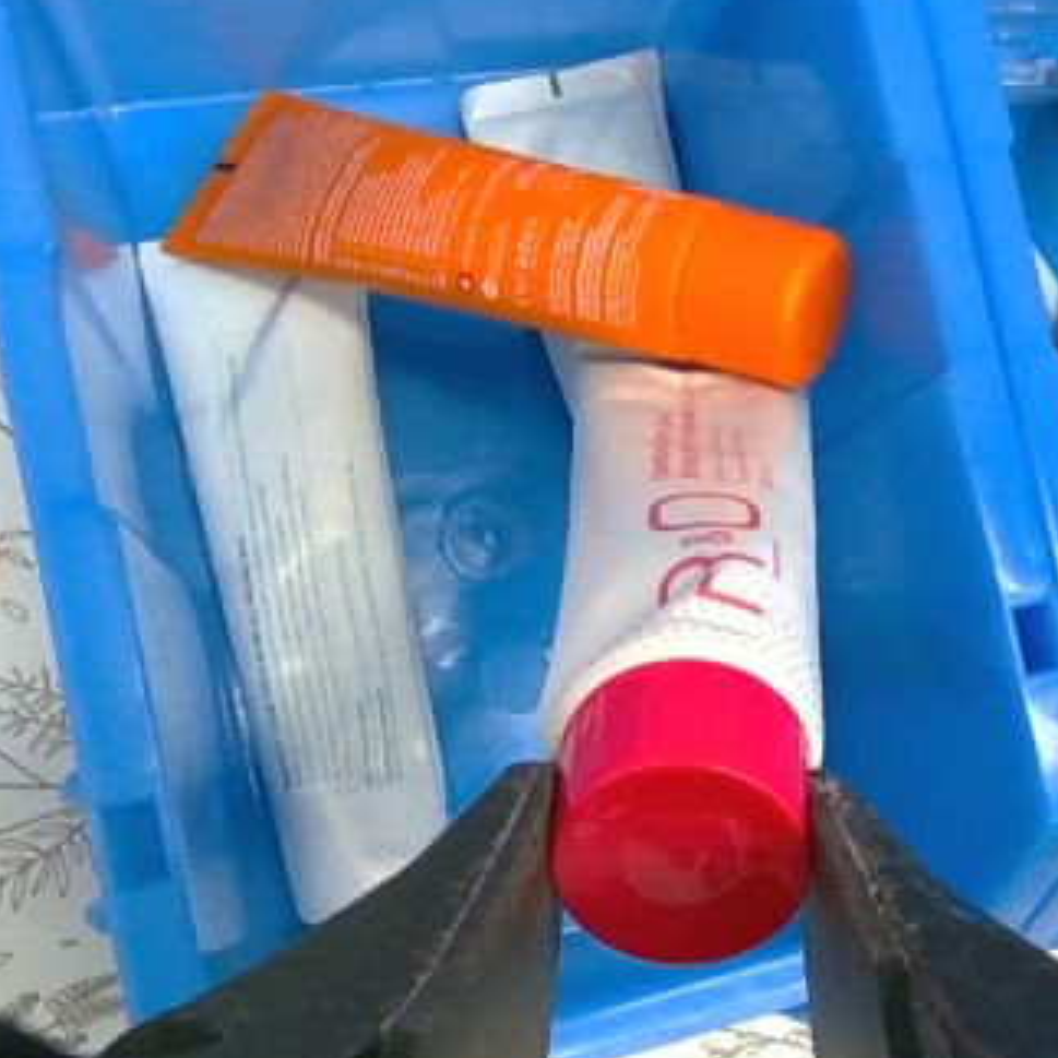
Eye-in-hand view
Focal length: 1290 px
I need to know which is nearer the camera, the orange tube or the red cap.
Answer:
the red cap
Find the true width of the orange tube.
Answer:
0.03m
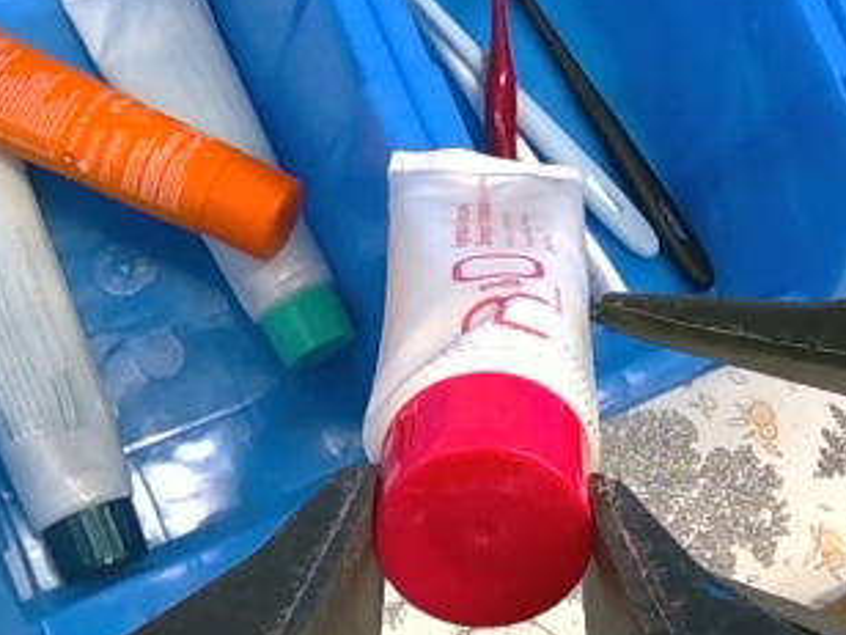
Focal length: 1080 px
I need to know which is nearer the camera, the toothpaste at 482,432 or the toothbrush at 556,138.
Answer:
the toothpaste
